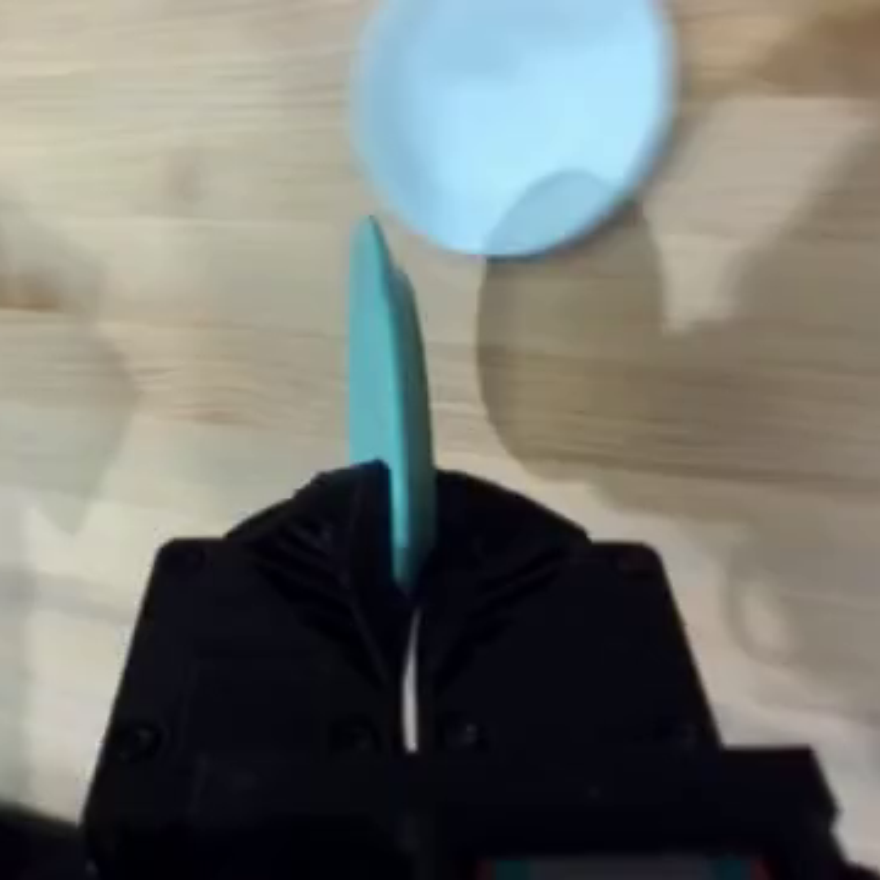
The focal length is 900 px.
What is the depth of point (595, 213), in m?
0.32
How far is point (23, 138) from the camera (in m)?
0.41
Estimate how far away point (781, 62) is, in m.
0.29
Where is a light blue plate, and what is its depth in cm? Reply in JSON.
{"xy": [517, 89], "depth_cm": 32.2}
